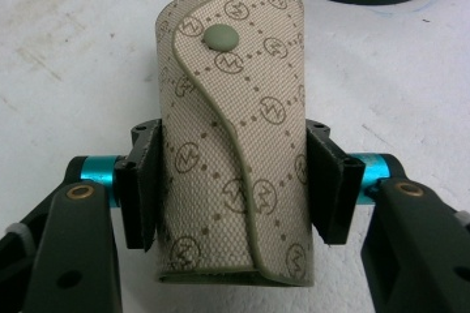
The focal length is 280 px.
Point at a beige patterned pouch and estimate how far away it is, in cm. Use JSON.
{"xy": [234, 230], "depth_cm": 7.1}
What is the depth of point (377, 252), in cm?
6.9
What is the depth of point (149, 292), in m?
0.100
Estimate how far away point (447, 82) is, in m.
0.135
